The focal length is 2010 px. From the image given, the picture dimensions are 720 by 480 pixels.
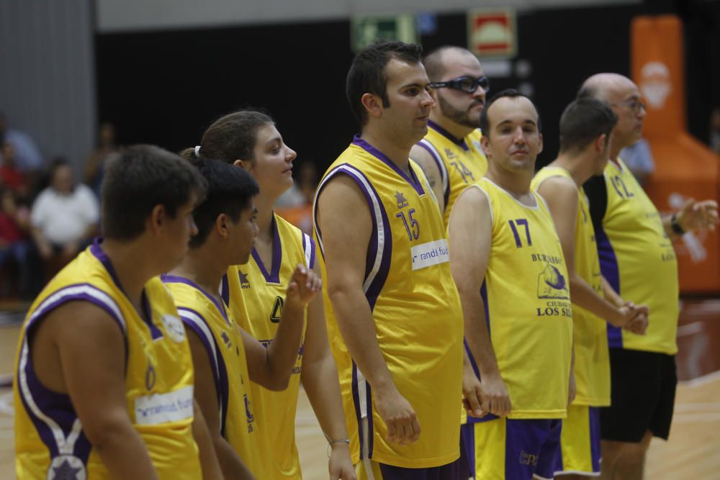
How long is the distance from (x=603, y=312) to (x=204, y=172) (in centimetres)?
366

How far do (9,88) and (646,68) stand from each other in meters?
10.3

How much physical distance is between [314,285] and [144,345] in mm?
752

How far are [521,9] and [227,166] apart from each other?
2493 cm

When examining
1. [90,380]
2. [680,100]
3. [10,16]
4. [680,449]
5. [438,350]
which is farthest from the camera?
[10,16]

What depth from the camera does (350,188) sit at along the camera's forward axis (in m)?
6.19

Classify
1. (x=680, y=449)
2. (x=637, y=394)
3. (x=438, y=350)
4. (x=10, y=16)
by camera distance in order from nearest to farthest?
(x=438, y=350), (x=637, y=394), (x=680, y=449), (x=10, y=16)

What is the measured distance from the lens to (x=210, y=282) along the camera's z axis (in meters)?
4.83

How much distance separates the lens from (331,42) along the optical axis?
1214 inches

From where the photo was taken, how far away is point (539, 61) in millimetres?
29641

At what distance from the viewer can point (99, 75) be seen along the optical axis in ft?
105

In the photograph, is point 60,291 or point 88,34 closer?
point 60,291

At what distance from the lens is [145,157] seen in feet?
13.3

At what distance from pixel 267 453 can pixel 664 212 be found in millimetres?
19159

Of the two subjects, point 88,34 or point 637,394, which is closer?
point 637,394

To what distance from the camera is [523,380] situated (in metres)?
7.12

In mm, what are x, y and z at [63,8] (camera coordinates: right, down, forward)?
(-4387, -3433, 29719)

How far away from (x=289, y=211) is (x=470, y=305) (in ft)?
62.0

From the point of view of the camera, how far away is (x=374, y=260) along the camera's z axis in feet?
20.3

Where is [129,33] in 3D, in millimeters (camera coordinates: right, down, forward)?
(-3624, -3245, 31516)

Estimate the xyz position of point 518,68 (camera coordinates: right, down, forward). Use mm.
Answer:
(2336, -2544, 29672)

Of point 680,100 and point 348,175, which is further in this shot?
point 680,100

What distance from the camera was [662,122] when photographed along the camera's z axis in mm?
24703
